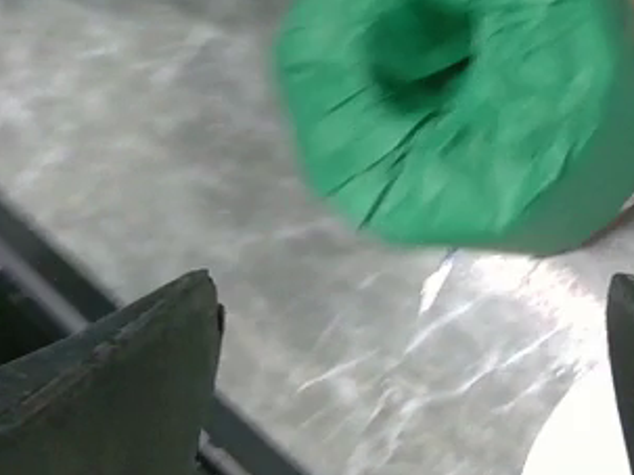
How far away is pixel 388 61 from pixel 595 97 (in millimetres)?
68

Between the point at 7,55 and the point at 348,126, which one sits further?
the point at 7,55

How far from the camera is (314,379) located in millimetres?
400

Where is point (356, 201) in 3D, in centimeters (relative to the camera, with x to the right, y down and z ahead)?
(1.2, -1.1, 24.8)

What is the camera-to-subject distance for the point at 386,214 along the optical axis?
0.791 feet

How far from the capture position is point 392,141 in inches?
9.41

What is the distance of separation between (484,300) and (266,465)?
0.150 m

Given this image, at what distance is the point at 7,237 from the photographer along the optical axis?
54.2cm

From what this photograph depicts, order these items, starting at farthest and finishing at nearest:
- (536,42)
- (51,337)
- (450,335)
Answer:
(51,337), (450,335), (536,42)

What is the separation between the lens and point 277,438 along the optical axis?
41.5 cm

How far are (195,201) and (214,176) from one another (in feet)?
0.061

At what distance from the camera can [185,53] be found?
1.451 feet

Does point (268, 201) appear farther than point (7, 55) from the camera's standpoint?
No

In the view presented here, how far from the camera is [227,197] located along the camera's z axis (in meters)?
0.428

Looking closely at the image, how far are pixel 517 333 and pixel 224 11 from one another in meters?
0.221

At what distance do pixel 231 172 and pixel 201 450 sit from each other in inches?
5.80

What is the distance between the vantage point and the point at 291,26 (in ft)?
0.857

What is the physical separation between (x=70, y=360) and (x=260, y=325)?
0.315 meters

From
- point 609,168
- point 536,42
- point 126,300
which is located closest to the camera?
point 536,42

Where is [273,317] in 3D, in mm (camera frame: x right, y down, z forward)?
(-20, 38, 413)

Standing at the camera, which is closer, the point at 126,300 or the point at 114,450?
the point at 114,450

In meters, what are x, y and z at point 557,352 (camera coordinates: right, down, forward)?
(0.097, 0.047, 0.325)

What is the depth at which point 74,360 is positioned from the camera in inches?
4.15
